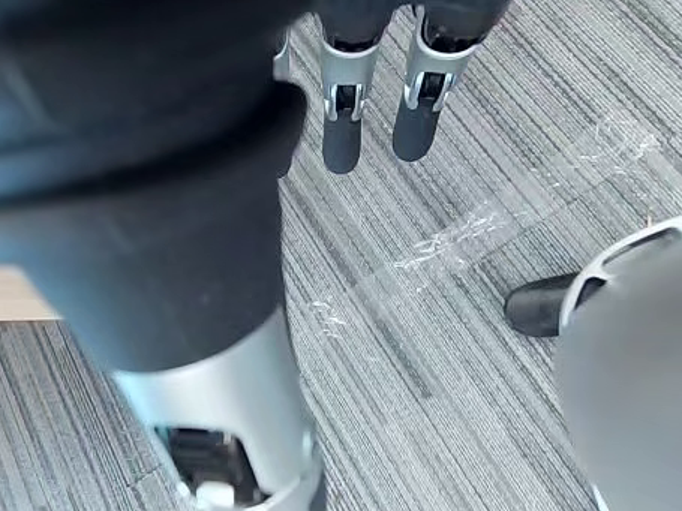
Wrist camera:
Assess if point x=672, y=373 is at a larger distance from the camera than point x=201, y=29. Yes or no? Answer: Yes.
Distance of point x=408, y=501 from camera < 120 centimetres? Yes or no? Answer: Yes.
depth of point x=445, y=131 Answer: 62.5 centimetres.
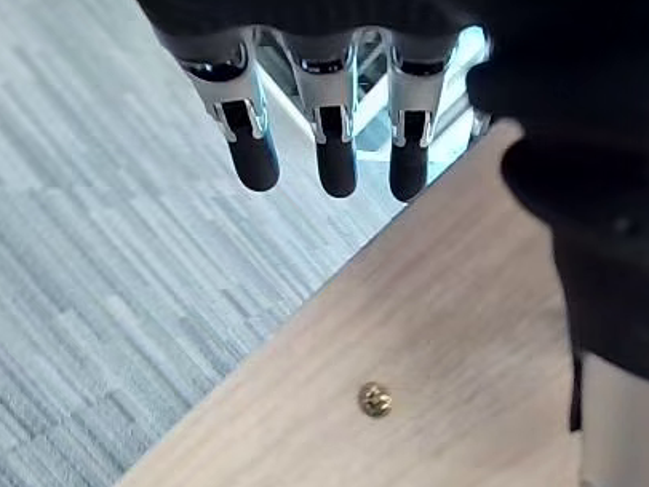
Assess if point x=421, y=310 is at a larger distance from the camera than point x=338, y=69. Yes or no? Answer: No.
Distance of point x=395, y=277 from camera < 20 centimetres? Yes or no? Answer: Yes.
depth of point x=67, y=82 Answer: 151.1 centimetres.
